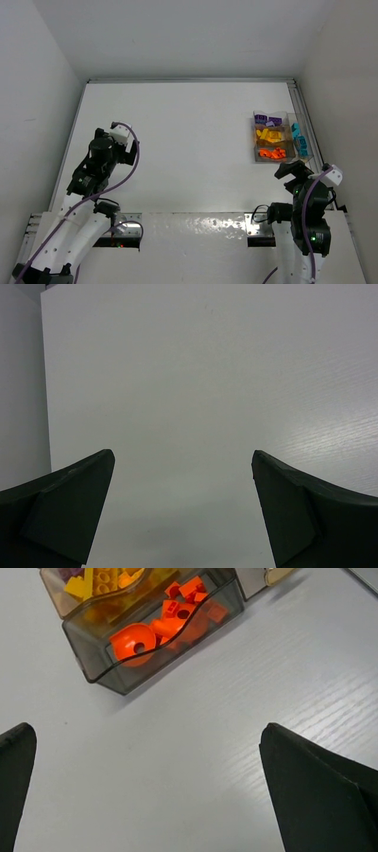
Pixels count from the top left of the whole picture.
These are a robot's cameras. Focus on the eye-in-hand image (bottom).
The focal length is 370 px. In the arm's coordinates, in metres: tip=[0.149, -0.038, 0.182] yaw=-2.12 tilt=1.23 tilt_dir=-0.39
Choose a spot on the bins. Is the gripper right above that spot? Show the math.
Bins: at (92, 662)
Going straight down, the gripper lands at: (243, 772)
Error right in the picture ≈ -0.128 m
Error up in the picture ≈ 0.108 m
Picture right, in the arm's axes = (cos(yaw), sin(yaw)) = (cos(-2.12), sin(-2.12)) = (-0.522, -0.853)
Picture up, in the arm's axes = (-sin(yaw), cos(yaw)) = (0.853, -0.522)
Move = error right × picture right + error up × picture up = -0.128 × (-0.522, -0.853) + 0.108 × (0.853, -0.522) = (0.159, 0.053) m
New position = tip + move = (0.149, -0.038) + (0.159, 0.053) = (0.308, 0.015) m
Length of the move = √(0.159² + 0.053²) = 0.168 m
Lined up (within 0.02 m)? 0.168 ≥ 0.02, so no
